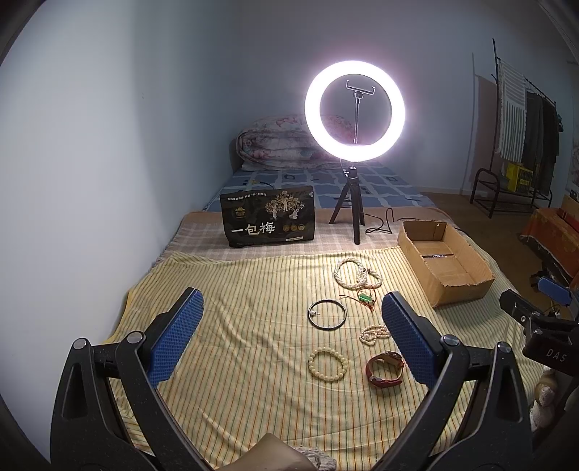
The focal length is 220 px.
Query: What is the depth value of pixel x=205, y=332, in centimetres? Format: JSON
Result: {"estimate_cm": 34.2}
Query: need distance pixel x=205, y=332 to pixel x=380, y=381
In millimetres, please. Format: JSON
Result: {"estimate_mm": 295}
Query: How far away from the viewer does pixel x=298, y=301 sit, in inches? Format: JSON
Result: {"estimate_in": 16.2}
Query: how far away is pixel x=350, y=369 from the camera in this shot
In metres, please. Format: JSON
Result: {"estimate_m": 0.281}
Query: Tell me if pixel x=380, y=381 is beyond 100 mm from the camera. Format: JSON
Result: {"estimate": true}
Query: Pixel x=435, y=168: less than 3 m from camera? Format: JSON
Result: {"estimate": true}
